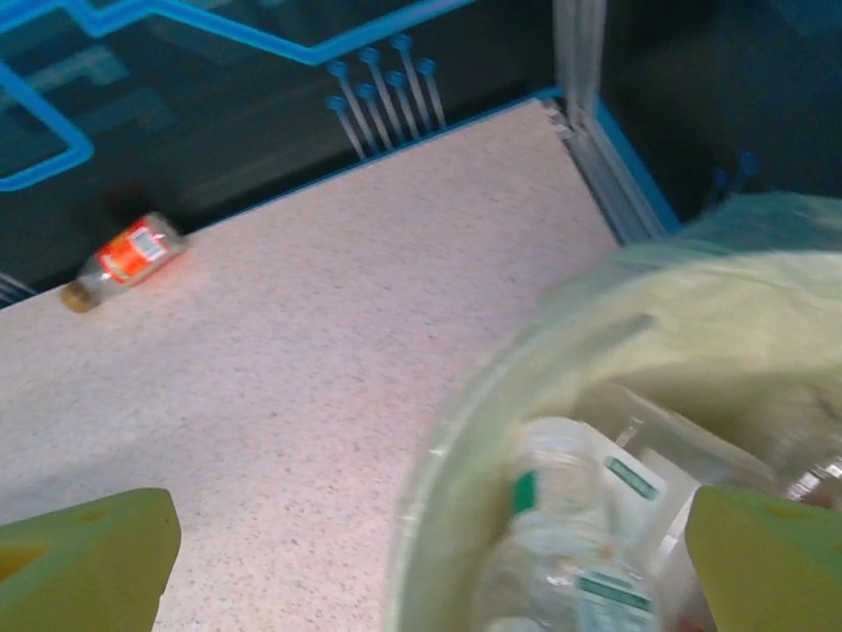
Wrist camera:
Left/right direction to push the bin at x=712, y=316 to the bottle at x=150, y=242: left.
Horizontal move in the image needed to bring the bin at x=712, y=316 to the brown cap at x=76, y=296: left.
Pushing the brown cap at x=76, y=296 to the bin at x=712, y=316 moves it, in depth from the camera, closer
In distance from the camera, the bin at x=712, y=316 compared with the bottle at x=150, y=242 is closer.
